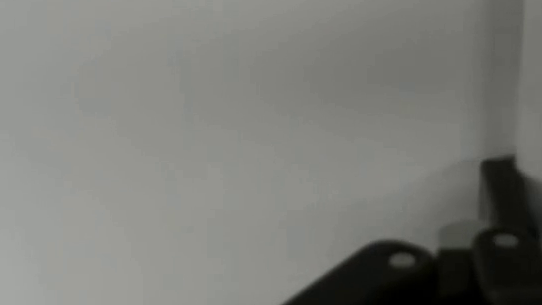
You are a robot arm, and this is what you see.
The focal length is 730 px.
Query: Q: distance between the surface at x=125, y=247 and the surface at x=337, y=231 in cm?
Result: 6.0 cm
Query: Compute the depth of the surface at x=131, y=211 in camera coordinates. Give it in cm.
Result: 20.4 cm
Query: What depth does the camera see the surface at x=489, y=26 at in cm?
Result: 15.2 cm
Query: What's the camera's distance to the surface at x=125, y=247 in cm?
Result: 21.0 cm
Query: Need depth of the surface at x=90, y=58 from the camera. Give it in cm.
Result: 18.8 cm
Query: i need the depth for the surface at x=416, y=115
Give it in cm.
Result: 16.7 cm
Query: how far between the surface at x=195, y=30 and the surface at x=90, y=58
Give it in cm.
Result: 2.9 cm
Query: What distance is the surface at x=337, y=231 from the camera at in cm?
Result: 18.7 cm
